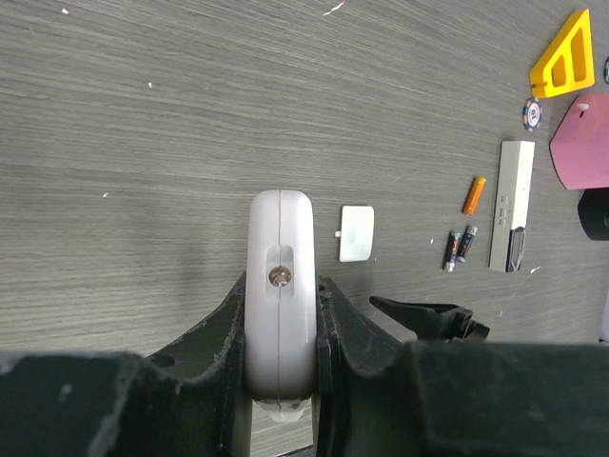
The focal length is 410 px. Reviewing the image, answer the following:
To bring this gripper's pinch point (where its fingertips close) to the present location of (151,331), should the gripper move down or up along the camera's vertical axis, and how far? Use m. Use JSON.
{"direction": "down", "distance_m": 0.051}

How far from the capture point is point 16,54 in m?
0.211

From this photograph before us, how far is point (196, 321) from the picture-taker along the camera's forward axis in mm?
292

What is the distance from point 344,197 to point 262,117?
0.102 meters

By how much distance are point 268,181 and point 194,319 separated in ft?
0.374

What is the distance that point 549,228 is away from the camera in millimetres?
575

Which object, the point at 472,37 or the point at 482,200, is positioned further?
the point at 482,200

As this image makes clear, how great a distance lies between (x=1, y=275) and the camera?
22.1 centimetres

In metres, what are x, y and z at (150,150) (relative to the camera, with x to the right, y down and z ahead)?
(-0.097, -0.049, 0.257)

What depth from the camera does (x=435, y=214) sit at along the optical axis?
42.7 centimetres

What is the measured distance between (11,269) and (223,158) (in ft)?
0.468

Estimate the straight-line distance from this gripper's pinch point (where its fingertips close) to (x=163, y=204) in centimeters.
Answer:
15.0

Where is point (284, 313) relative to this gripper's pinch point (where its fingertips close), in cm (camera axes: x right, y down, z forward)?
(0.1, 0.1, -5.2)

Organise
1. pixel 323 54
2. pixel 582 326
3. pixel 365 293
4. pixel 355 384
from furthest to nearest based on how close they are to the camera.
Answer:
pixel 582 326, pixel 365 293, pixel 323 54, pixel 355 384

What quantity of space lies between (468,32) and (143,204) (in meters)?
0.361

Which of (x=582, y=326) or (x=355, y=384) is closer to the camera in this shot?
(x=355, y=384)

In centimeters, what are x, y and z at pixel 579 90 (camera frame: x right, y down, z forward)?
(37.7, -18.8, 56.5)

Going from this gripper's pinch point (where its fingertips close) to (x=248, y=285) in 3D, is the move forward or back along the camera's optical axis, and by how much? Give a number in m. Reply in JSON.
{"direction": "back", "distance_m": 0.049}

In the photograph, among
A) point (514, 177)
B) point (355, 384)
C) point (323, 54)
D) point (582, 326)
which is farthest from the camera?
point (582, 326)

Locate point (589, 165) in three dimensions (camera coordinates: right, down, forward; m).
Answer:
(0.364, -0.081, 0.527)

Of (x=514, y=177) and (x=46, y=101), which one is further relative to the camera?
(x=514, y=177)

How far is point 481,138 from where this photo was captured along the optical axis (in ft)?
1.494

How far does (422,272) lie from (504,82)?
0.238 metres

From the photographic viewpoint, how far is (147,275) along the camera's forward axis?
0.267 m

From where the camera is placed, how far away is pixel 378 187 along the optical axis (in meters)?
0.374

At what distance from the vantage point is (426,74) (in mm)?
390
